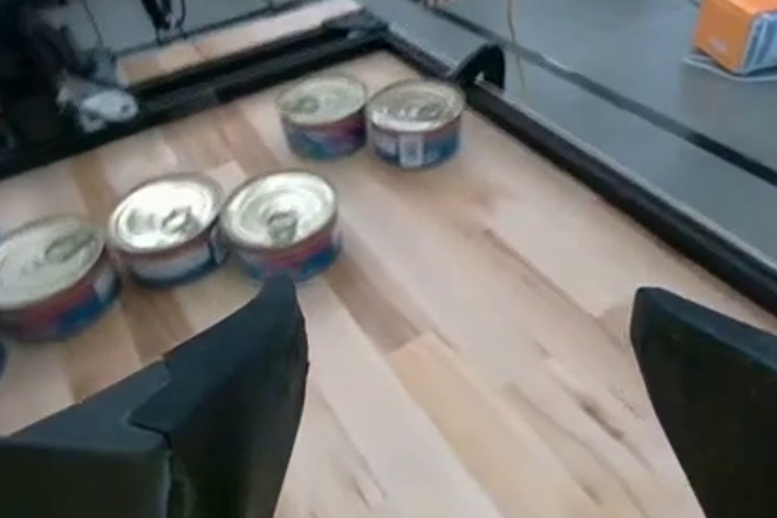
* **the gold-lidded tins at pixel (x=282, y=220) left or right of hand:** Left.
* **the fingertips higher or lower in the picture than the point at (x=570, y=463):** Higher.
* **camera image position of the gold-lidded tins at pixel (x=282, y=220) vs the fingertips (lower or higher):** Higher.
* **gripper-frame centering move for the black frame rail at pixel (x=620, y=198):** Right 146 millimeters; down 111 millimeters.
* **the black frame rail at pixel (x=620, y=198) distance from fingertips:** 405 millimeters.
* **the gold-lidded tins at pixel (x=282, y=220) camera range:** 440 millimeters.
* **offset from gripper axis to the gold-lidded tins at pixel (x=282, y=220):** Left 112 millimeters; down 110 millimeters.
